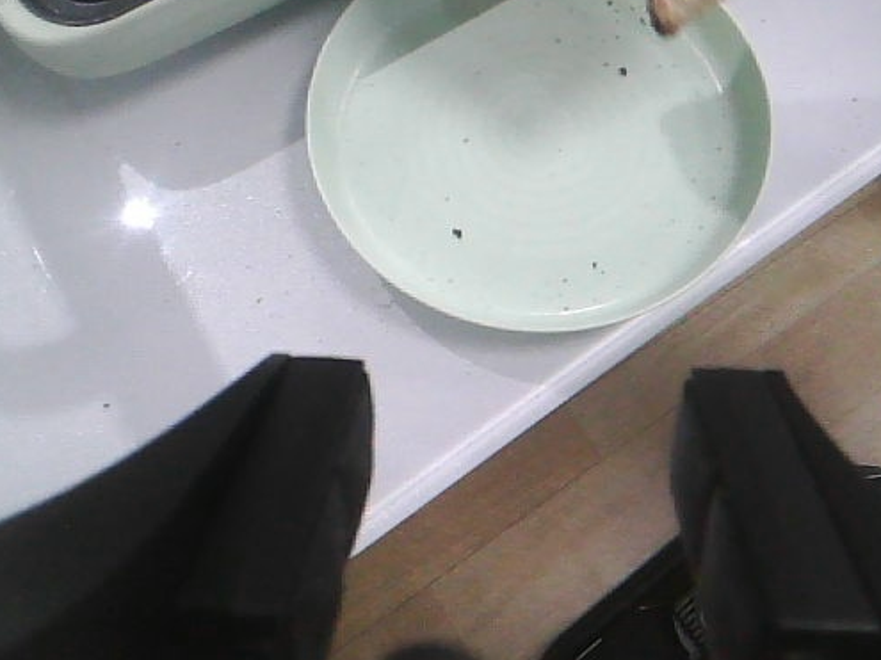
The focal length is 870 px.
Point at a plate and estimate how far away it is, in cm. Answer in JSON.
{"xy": [536, 162], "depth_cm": 35.6}
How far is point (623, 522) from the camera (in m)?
1.014
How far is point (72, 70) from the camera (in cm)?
32.4
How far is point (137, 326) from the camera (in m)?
0.329
